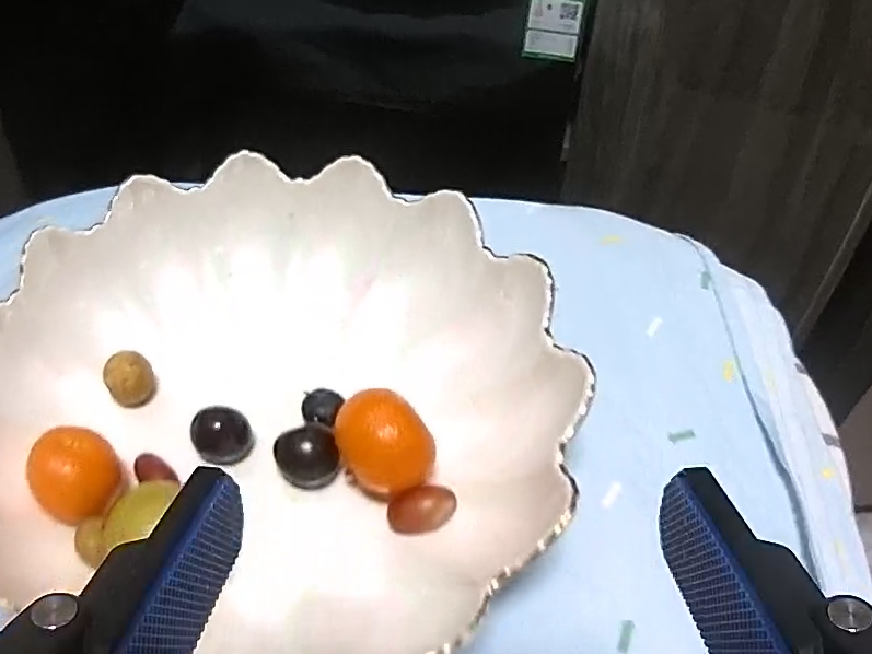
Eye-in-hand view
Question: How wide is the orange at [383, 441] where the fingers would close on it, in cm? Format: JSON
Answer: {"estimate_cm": 3.7}

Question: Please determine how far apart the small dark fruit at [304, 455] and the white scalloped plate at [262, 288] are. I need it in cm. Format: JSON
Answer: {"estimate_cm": 11.6}

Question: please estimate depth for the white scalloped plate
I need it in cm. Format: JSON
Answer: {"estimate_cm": 35.8}

